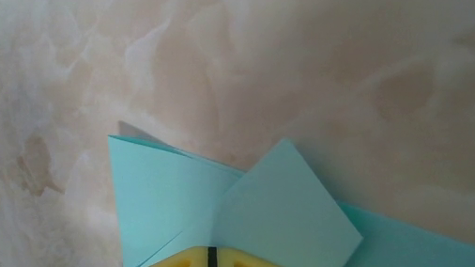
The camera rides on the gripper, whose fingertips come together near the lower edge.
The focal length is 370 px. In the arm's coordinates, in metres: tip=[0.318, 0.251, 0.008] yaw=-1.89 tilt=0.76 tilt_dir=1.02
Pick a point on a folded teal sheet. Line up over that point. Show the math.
Folded teal sheet: at (283, 212)
Spot straight below the gripper: (220, 262)
Offset right in the picture ~ 0.017 m
Offset up in the picture ~ 0.021 m
Picture right, in the arm's axes = (cos(yaw), sin(yaw)) = (cos(-1.89), sin(-1.89)) = (-0.314, -0.949)
Picture up, in the arm's axes = (-sin(yaw), cos(yaw)) = (0.949, -0.314)
Move = offset right * picture right + offset up * picture up = 0.017 * (-0.314, -0.949) + 0.021 * (0.949, -0.314) = (0.015, -0.023) m
Goal = tip + move = (0.318, 0.251) + (0.015, -0.023) = (0.333, 0.228) m
Distance to move = sqrt(0.015**2 + (-0.023)**2) = 0.027 m
Lined up before the move (within 0.02 m)? 0.027 >= 0.02, so no
